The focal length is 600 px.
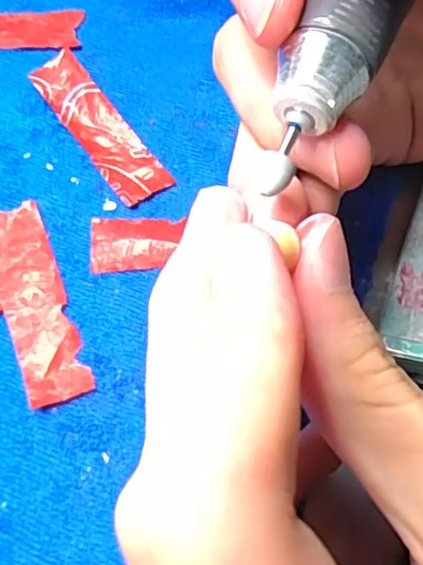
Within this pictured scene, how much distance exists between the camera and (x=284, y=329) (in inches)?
3.24

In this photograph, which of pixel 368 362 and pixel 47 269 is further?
pixel 47 269

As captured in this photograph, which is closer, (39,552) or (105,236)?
(39,552)

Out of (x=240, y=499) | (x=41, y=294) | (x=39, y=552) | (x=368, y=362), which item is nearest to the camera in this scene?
(x=240, y=499)

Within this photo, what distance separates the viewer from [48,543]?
14.4cm

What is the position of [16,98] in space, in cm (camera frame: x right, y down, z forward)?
(-6.3, -6.0, 19.6)

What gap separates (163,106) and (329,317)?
0.377 ft

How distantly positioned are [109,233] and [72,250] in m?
0.011

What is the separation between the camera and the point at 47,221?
0.176 metres

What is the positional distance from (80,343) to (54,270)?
0.022 metres

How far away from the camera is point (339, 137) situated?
11.0cm

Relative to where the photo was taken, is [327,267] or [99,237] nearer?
[327,267]

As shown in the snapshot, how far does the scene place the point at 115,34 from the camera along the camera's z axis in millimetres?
205

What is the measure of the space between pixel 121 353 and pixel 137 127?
0.073 meters

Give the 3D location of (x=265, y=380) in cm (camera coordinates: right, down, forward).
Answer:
(0.7, 1.2, 7.6)

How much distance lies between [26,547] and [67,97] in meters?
0.125

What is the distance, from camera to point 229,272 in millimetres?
93

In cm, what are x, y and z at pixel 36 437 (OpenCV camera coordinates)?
(-4.1, 3.6, 15.4)

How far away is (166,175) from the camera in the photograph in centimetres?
18.1

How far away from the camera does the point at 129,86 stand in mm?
197

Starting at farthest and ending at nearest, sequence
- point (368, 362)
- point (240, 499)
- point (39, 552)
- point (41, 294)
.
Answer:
point (41, 294) > point (39, 552) > point (368, 362) > point (240, 499)

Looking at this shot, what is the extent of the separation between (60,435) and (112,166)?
0.077 meters

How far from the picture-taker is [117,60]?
201 millimetres
